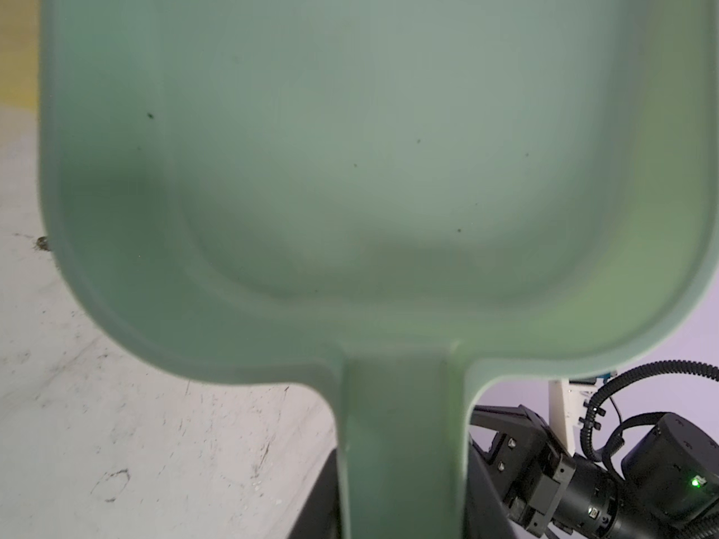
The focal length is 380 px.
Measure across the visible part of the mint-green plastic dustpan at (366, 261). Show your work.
Physical size ≈ 13.0 cm
Edges: (58, 261), (714, 261)
Size in the image = 714 - 58 = 656 px
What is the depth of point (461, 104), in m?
0.099
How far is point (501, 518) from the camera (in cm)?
7.2
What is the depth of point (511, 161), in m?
0.100
